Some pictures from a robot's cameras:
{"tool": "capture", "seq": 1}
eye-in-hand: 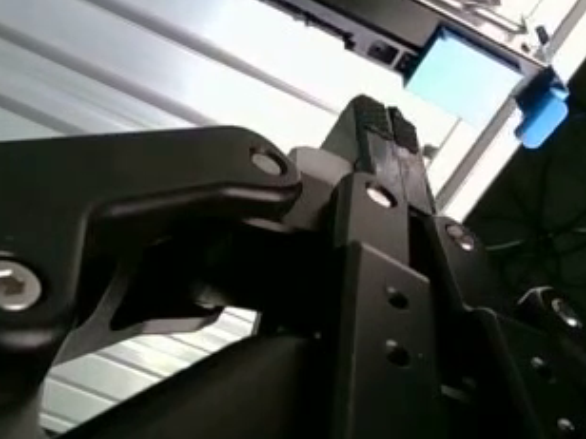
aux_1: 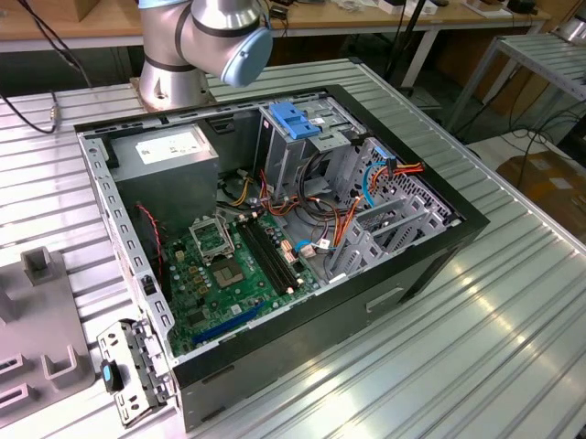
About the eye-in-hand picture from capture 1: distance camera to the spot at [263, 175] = 113 millimetres
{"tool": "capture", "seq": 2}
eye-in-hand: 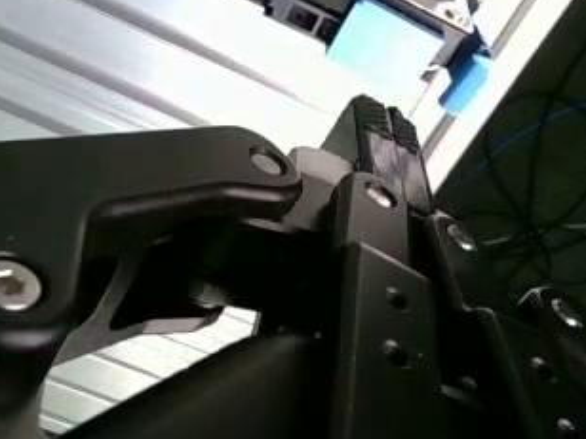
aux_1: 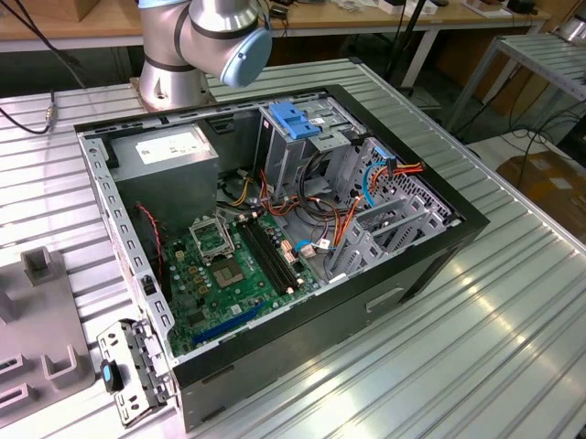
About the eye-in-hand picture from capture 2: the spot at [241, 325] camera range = 489 millimetres
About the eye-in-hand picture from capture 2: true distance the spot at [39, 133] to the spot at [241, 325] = 172 millimetres
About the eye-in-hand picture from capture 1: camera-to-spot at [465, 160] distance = 401 millimetres
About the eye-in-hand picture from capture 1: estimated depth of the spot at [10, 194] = 83 millimetres
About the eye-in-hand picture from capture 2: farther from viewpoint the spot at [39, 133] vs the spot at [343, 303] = The spot at [39, 133]
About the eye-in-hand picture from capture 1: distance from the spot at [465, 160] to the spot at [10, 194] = 343 millimetres
